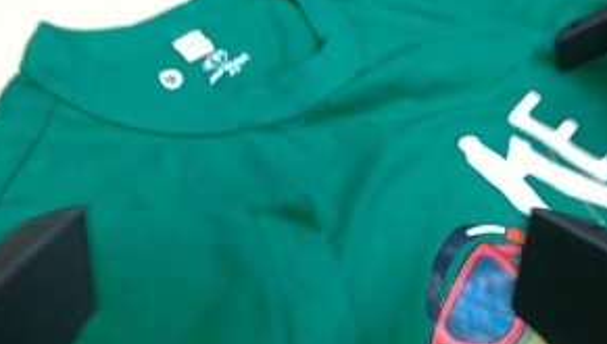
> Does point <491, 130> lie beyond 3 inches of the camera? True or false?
true
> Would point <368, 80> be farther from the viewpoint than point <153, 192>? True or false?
true
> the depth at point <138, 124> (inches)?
6.5 inches, roughly.
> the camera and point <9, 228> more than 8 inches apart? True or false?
false
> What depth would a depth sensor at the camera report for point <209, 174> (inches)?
6.2 inches from the camera.
